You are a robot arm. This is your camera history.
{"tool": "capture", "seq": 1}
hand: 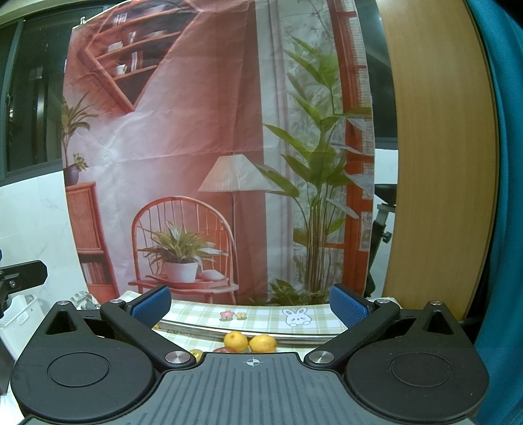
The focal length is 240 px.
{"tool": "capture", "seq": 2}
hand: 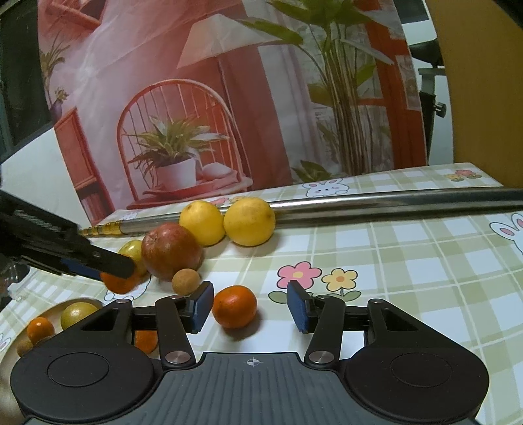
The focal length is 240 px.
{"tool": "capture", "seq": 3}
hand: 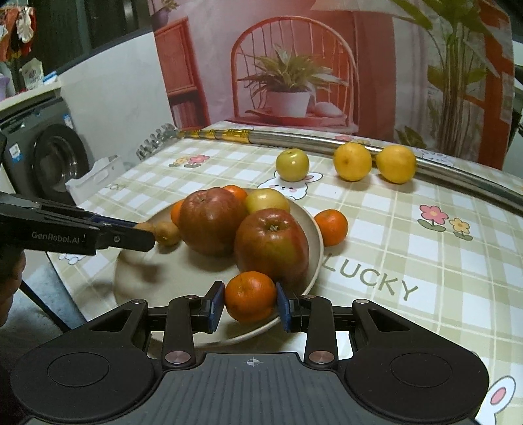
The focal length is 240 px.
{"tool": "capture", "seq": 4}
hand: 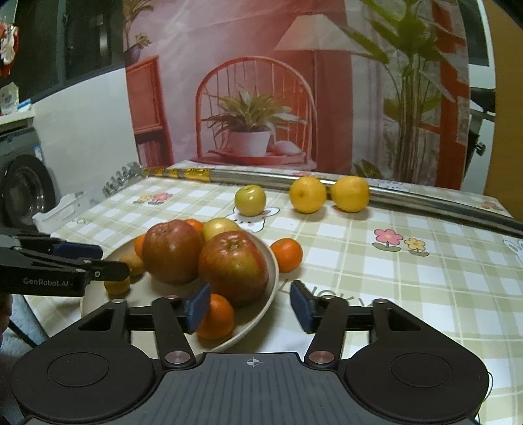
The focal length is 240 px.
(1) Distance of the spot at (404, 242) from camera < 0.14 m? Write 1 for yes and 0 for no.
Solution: 0
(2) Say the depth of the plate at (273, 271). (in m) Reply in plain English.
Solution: Looks like 0.220 m.
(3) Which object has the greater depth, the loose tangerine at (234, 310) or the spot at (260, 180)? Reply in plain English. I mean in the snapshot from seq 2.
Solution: Looks like the spot at (260, 180).
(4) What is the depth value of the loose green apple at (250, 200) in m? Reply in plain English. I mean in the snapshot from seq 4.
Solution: Somewhere near 0.352 m.
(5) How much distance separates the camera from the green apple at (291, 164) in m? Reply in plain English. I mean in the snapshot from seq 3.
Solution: The camera is 0.322 m from the green apple at (291, 164).
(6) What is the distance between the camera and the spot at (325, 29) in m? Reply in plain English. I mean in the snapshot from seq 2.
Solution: Roughly 0.429 m.
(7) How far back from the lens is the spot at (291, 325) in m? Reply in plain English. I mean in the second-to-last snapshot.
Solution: Approximately 0.098 m.
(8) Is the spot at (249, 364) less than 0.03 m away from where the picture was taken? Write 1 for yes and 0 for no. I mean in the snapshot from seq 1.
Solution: 0
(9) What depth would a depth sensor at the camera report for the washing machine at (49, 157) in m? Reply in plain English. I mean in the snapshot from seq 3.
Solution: Close to 1.005 m.
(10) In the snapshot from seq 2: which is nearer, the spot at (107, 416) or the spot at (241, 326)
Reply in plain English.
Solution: That would be the spot at (107, 416).
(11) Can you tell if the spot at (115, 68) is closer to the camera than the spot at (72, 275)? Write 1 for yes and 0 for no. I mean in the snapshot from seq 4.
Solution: 0
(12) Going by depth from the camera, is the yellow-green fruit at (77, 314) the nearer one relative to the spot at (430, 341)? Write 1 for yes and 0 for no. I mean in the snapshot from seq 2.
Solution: 0
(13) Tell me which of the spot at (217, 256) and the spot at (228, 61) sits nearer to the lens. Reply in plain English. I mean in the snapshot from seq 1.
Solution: The spot at (228, 61), by the look of it.
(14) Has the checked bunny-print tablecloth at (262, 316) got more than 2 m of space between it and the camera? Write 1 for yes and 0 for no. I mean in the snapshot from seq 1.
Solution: 0
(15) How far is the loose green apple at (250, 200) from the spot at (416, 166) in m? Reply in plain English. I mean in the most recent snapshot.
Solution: Just about 0.587 m.
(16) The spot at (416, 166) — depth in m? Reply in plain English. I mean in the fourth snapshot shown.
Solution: Roughly 0.609 m.
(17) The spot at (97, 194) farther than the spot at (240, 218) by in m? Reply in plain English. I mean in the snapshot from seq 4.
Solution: 0.963 m.
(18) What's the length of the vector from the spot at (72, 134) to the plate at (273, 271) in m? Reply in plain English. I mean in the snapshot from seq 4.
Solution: Roughly 1.569 m.
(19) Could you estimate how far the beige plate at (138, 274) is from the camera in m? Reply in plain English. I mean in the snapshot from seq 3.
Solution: Looks like 0.225 m.
